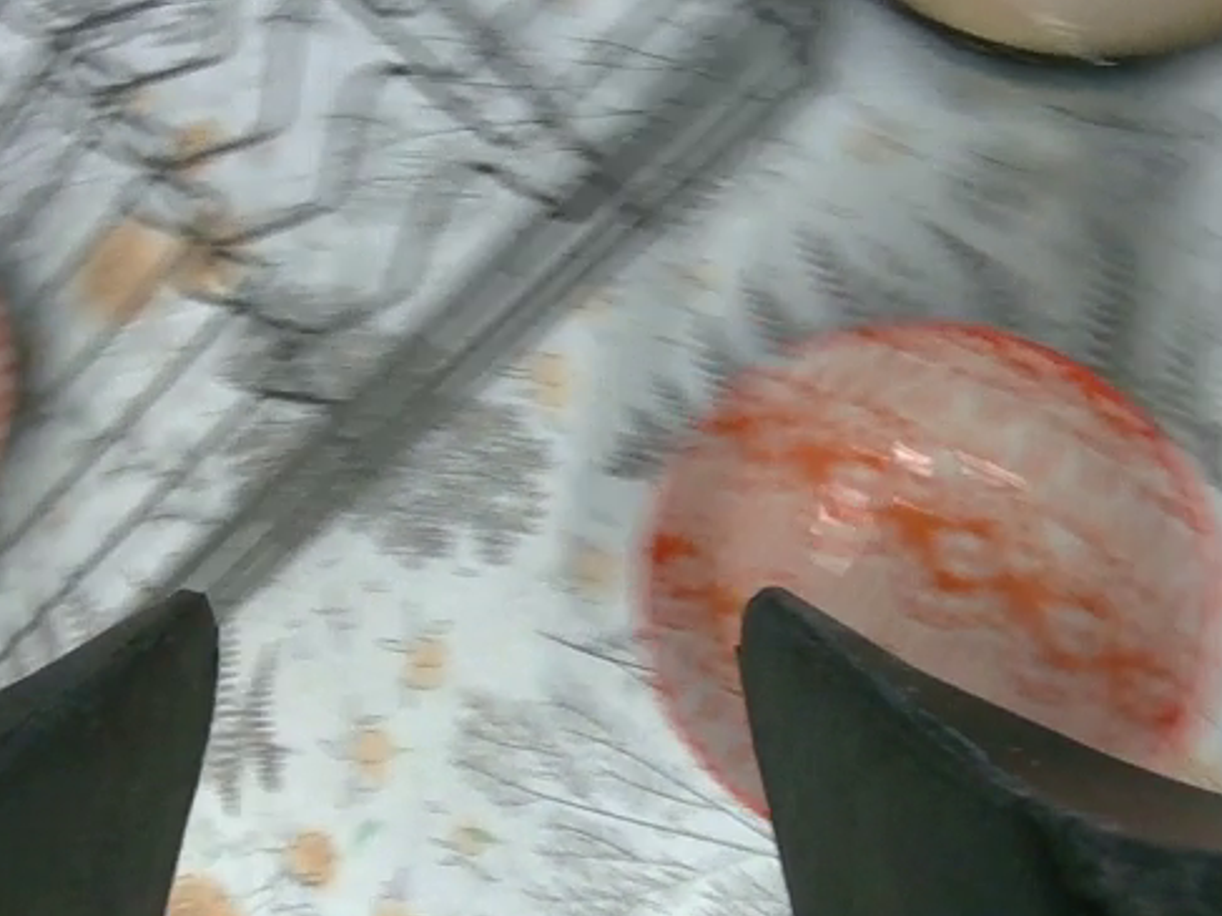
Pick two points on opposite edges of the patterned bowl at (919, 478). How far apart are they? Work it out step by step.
Real size: about 11.9 cm
Opposite edges: (645, 591), (1213, 519)
Size in pixels = sqrt((1213 - 645)^2 + (591 - 519)^2) = 573 px
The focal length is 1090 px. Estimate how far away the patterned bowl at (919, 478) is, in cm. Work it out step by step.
Depth = focal length * real size / size in pixels = 1090 * 11.9 / 573 = 22.6 cm
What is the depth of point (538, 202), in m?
0.336
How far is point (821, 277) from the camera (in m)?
0.299
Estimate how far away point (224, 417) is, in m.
0.381
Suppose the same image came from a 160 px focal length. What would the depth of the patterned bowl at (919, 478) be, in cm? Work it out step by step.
Depth = focal length * real size / size in pixels = 160 * 11.9 / 573 = 3.3 cm
